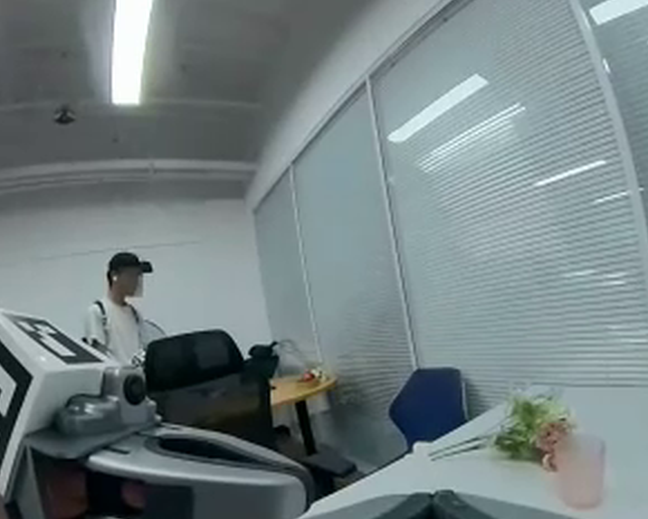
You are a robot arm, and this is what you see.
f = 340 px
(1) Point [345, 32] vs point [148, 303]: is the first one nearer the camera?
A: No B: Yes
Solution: B
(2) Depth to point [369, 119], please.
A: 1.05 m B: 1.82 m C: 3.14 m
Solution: B
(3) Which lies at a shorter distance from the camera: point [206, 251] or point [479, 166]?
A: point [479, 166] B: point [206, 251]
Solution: A
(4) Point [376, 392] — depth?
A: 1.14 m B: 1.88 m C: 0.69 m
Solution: B
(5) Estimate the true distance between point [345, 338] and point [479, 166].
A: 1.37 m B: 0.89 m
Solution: A
